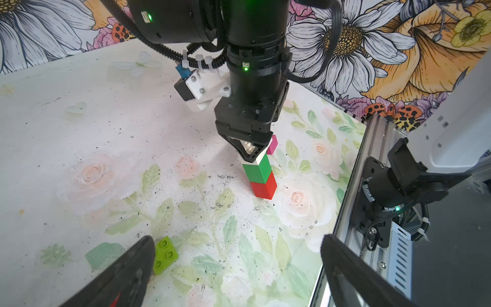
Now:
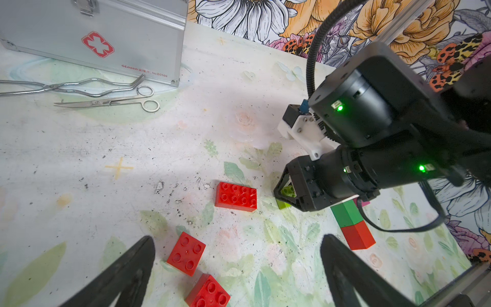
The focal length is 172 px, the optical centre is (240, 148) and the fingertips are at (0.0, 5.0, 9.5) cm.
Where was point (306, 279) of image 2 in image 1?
[241, 286]
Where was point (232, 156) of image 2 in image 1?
[95, 237]
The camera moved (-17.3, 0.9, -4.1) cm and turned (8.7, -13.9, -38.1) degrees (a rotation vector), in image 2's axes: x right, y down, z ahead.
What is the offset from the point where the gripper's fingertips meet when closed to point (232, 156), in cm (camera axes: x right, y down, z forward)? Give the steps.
In image 1: (95, 237)
Lens distortion: small
Corrected for the turn = (95, 237) rotated by (-8.7, 13.9, 38.1) degrees = (122, 166)
Shift in x = 122 - 232 = -110 px
Pixels from centre = 122 - 240 = -118 px
Depth = (focal length * move right - pixels from centre * move ahead) / shift = (172 * (-17.3) - (-118) * (-4.1)) / (-110) = (-2975.6 - 483.8) / (-110) = -3459.4 / (-110) = 31.4 cm
Right of the camera = (x - centre x) * depth / focal length = (232 - 240) * 31.4 / 172 = -1.5 cm
Down from the camera = (y - centre y) * depth / focal length = (156 - 148) * 31.4 / 172 = 1.5 cm
From the fingertips = (right, down, depth) - fingertips = (-1.5, 1.5, 31.4) - (0.0, 5.0, 9.5) = (-1.5, -3.5, 21.9) cm
Between the fingers? no
